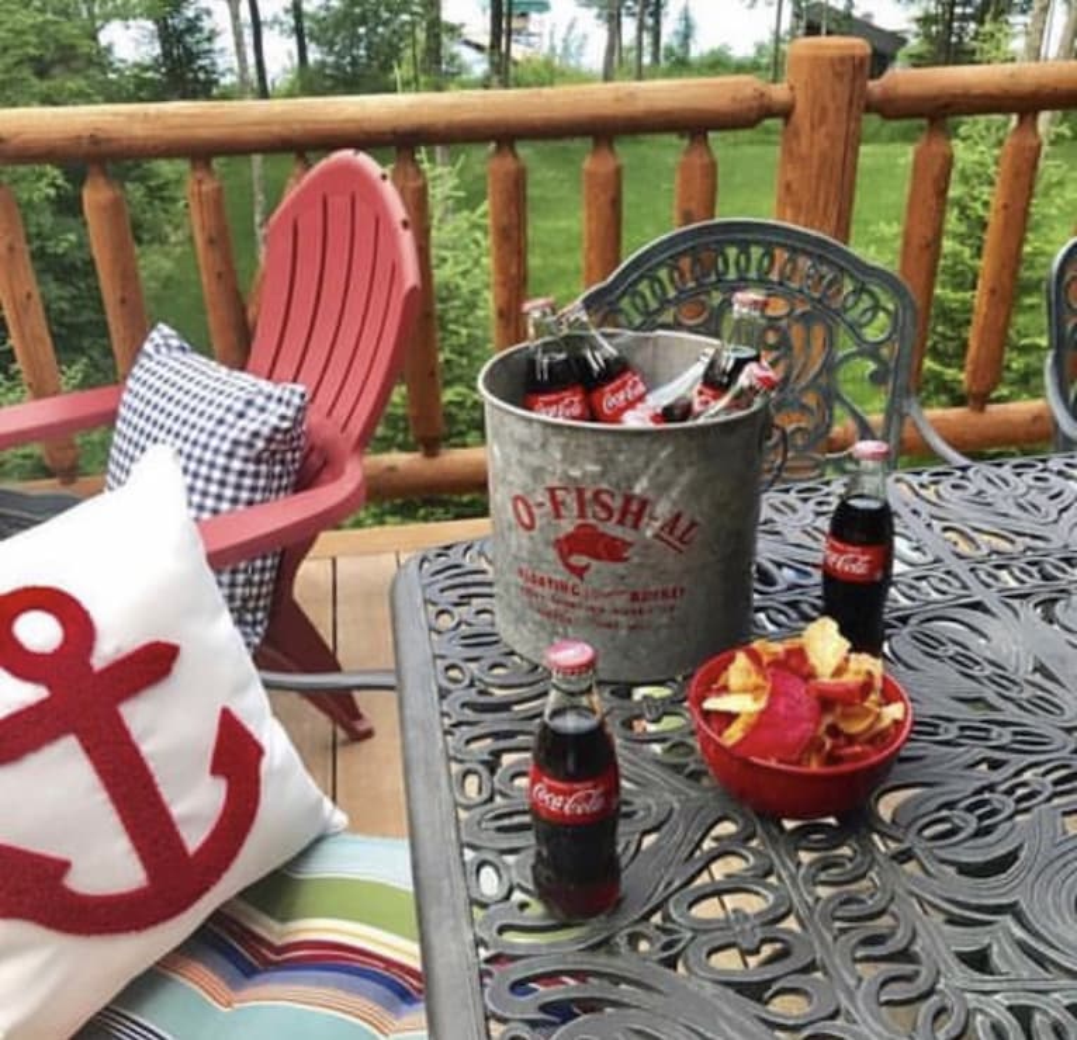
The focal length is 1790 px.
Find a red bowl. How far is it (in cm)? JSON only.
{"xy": [781, 776], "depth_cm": 129.1}
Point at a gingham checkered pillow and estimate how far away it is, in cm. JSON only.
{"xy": [215, 449], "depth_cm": 211.9}
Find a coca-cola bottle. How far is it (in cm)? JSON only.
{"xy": [574, 791], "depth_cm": 122.8}
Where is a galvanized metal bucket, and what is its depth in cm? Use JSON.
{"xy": [622, 523], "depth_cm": 139.4}
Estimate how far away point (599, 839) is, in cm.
124.0
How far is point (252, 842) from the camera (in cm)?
158.3
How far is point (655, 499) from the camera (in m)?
1.382
